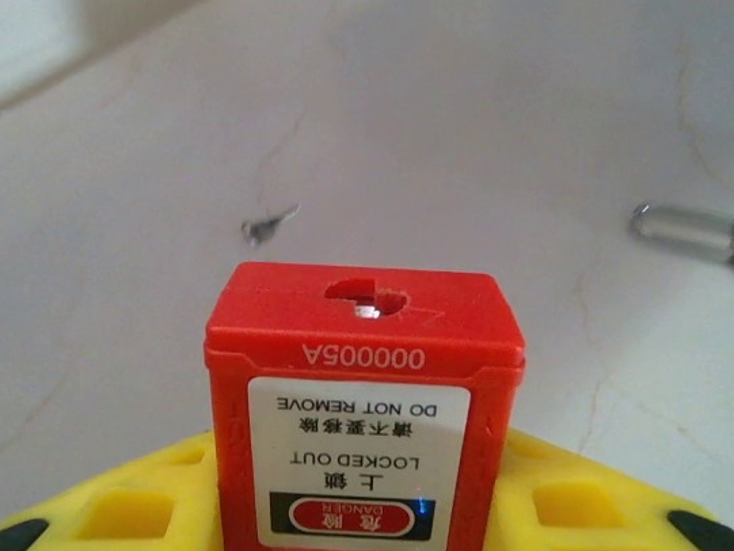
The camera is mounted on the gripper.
depth to the point at [361, 102] ... 377mm
the point at [520, 208] depth (from camera) ... 304mm
the red padlock at [367, 398] distance from viewpoint ... 65mm
the keyhole at [369, 297] vs the point at [432, 15] farther ... The point at [432, 15]
